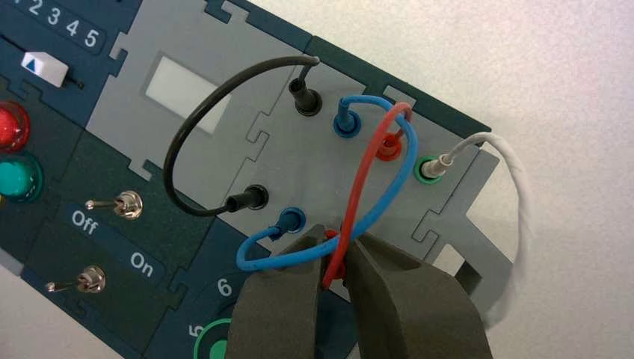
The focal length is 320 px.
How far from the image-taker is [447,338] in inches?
2.76

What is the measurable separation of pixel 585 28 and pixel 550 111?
2.32 inches

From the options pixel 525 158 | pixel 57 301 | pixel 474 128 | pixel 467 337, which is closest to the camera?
pixel 467 337

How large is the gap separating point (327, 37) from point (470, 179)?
0.529 ft

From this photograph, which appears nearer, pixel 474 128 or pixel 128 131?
pixel 474 128

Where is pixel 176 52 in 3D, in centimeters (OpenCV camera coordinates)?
(-7.8, -7.0, 17.7)

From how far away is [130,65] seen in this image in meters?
0.183

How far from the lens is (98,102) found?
0.188 m

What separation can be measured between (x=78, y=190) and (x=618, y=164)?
35.1 cm

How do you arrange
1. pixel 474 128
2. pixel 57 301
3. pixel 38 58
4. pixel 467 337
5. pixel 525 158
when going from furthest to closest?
pixel 525 158
pixel 57 301
pixel 38 58
pixel 474 128
pixel 467 337

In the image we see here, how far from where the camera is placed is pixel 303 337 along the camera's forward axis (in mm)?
69

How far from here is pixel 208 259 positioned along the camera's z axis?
0.177 m

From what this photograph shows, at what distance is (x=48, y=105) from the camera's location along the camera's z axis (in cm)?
19.4

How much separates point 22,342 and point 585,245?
50.5 centimetres

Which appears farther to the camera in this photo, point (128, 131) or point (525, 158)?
point (525, 158)

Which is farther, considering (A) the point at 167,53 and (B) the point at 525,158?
(B) the point at 525,158

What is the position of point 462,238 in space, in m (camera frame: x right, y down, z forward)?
(0.071, 0.029, 0.152)

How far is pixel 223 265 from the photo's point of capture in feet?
0.576

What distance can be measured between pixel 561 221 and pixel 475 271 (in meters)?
0.113

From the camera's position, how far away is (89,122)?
18.9 cm

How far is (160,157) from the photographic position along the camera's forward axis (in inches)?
7.13

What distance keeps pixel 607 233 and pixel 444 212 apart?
0.506ft

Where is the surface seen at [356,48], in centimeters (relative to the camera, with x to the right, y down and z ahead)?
(3.2, -10.0, 24.4)
